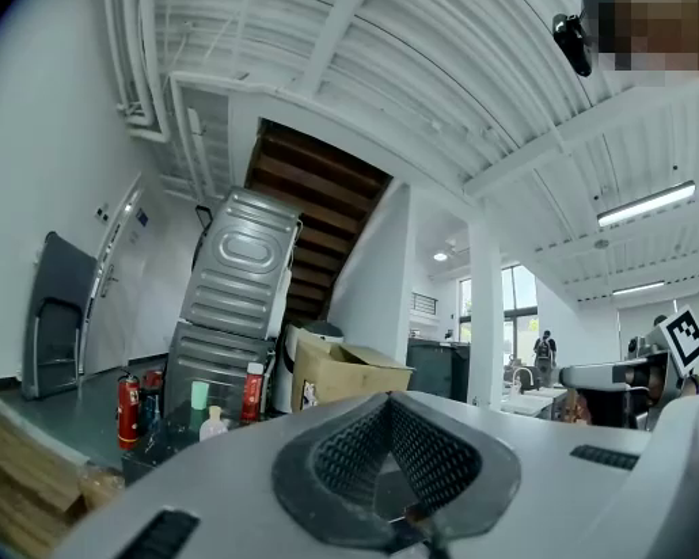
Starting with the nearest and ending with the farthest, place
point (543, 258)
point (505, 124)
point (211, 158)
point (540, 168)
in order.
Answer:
1. point (505, 124)
2. point (540, 168)
3. point (211, 158)
4. point (543, 258)

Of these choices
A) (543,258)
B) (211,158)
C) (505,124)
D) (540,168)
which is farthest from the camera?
(543,258)

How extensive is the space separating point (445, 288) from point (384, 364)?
665.7cm

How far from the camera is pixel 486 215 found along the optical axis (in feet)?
6.107

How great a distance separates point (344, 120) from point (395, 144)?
0.438 m

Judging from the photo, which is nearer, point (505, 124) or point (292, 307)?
point (505, 124)

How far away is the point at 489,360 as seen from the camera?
4.659 feet

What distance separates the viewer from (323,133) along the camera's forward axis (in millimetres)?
1426

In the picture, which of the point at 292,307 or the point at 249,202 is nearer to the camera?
the point at 249,202

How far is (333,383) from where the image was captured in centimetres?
89.4

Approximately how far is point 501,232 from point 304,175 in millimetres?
2408

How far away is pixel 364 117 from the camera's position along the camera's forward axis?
1.361 meters

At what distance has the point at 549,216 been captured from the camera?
5.945 ft

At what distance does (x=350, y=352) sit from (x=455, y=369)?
1.104 metres

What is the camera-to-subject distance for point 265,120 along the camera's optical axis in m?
1.433

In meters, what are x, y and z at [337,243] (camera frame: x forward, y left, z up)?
(2.341, 0.143, 0.411)

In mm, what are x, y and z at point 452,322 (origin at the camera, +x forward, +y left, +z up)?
(6579, -3652, -1512)

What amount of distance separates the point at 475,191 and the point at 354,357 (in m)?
1.874

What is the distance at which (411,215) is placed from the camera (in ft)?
5.518

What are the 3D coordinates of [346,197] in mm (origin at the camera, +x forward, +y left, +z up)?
(1992, 40, 818)

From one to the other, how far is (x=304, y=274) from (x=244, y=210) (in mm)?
1426

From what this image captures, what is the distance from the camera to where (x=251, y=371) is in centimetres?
73.4
